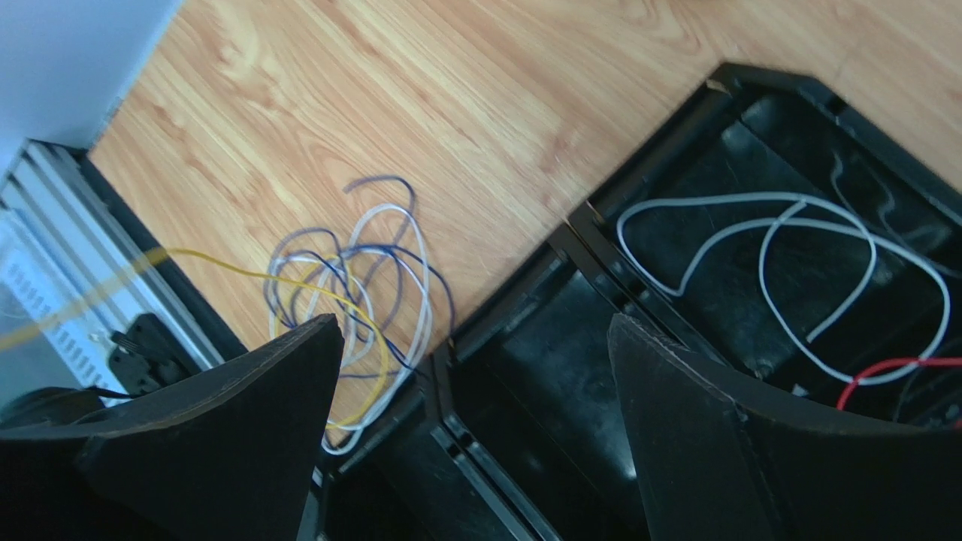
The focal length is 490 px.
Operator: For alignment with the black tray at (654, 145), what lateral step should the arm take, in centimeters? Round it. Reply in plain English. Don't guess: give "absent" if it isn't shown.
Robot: 10 cm to the right to line up with the black tray at (654, 145).
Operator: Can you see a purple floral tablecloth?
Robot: no
